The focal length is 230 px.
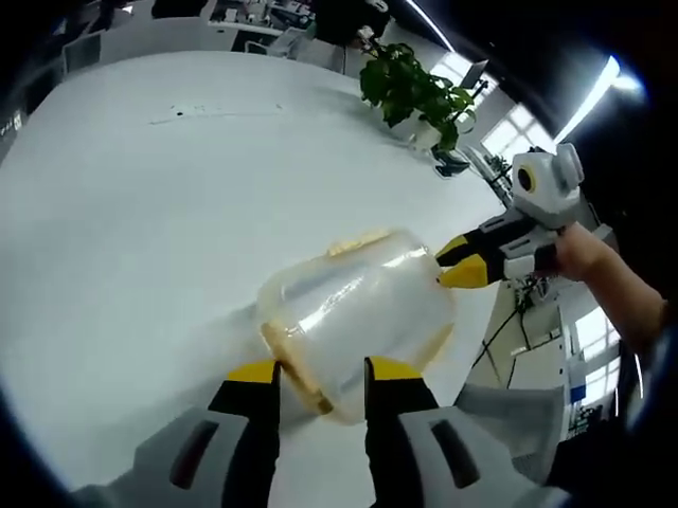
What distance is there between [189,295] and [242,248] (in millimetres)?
70

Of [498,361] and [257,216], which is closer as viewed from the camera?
[257,216]

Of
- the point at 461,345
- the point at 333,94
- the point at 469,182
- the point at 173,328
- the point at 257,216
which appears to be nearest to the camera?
the point at 173,328

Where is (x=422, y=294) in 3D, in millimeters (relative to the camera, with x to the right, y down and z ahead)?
(77, 34, 183)

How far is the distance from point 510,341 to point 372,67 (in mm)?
3176

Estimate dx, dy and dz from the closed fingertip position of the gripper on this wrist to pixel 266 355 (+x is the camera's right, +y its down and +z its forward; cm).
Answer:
(-5.3, 3.2, 4.3)

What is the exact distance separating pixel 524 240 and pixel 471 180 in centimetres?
100.1

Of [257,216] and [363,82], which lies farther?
[363,82]

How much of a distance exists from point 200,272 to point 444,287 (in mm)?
227

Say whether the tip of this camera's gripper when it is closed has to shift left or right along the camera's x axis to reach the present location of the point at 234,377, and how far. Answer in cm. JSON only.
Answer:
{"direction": "left", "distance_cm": 4.2}

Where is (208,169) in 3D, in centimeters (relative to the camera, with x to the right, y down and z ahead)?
(-15.2, -10.4, 22.7)

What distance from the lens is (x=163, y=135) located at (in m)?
0.214

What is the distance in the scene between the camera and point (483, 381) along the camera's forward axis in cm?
150.2

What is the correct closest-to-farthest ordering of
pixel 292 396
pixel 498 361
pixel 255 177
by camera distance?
pixel 292 396 → pixel 255 177 → pixel 498 361

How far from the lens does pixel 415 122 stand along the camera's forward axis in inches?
21.08

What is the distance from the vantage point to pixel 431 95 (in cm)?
43.9

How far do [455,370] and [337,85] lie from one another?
0.964 metres

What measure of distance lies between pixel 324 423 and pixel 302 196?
25.7cm

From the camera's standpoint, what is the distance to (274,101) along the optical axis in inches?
15.44

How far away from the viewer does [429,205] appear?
18.08 inches

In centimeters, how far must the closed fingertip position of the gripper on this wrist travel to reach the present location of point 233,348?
8.8

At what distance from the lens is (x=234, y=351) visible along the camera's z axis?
0.510ft

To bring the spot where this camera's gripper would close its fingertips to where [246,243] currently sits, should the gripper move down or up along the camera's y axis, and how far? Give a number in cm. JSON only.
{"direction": "up", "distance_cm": 6.2}

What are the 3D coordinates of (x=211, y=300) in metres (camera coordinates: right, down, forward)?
(-0.103, 0.037, 0.166)

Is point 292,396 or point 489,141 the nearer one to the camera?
point 292,396

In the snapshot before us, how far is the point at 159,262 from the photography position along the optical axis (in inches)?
6.08

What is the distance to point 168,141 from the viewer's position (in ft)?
0.707
